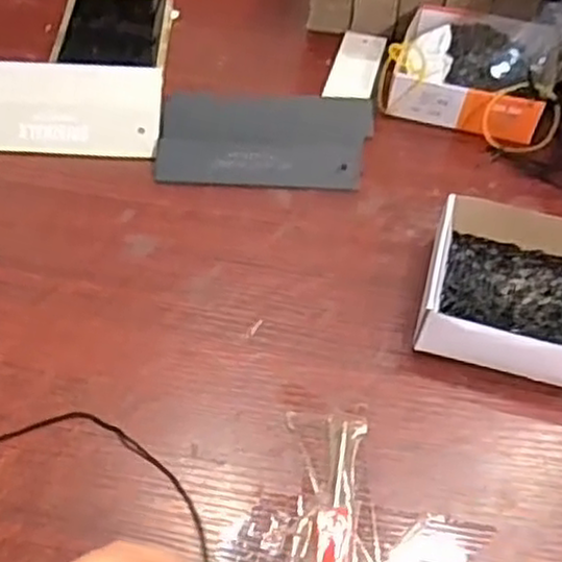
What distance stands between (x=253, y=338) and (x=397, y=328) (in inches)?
2.98

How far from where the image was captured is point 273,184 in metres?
0.472

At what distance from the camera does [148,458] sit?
313 mm

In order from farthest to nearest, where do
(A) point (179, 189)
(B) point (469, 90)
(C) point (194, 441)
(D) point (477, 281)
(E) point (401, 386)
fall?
1. (B) point (469, 90)
2. (A) point (179, 189)
3. (D) point (477, 281)
4. (E) point (401, 386)
5. (C) point (194, 441)

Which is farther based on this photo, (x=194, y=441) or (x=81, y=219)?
(x=81, y=219)

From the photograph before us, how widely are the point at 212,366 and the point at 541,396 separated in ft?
0.521

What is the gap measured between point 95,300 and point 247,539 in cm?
15.8

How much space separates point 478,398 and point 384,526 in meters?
0.088

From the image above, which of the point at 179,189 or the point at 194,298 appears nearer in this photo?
the point at 194,298

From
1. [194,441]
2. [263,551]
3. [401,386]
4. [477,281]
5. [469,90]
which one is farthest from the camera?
[469,90]

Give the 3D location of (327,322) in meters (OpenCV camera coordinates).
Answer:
(0.024, 0.022, 0.388)

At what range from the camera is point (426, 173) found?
0.493 meters

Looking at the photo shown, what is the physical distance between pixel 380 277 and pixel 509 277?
0.070 meters

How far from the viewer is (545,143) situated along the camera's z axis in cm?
51.6

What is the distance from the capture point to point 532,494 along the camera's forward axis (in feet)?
1.048

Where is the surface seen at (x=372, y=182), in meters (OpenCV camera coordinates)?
(0.056, -0.059, 0.478)

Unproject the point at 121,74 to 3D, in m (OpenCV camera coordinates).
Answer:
(-0.104, -0.132, 0.489)

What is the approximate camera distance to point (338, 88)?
1.807 ft

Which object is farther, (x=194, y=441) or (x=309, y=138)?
(x=309, y=138)

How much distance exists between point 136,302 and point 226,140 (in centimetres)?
14.9

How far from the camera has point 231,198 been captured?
45.7 cm

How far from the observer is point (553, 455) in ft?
1.100

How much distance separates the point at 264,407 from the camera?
342mm
